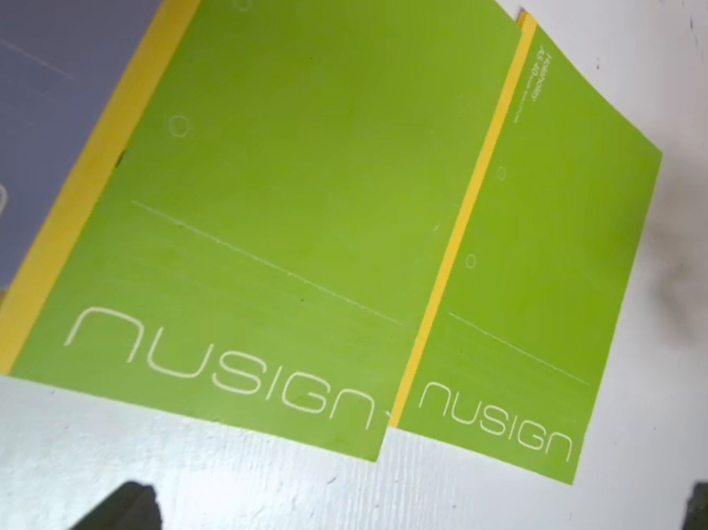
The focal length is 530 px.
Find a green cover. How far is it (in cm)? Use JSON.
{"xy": [511, 370], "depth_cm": 30.1}
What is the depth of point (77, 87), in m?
0.159
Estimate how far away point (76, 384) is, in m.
0.162
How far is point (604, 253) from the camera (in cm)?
35.9
